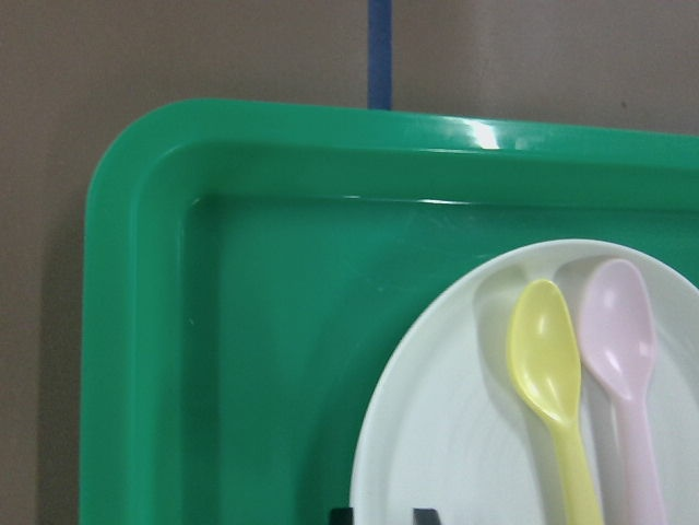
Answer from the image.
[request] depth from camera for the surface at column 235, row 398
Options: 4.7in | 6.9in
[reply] 6.9in
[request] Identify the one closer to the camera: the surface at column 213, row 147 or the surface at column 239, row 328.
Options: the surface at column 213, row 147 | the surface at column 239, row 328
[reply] the surface at column 213, row 147
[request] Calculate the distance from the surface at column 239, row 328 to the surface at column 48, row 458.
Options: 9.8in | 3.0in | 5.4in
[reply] 3.0in
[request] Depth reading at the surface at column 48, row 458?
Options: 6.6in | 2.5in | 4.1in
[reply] 6.6in
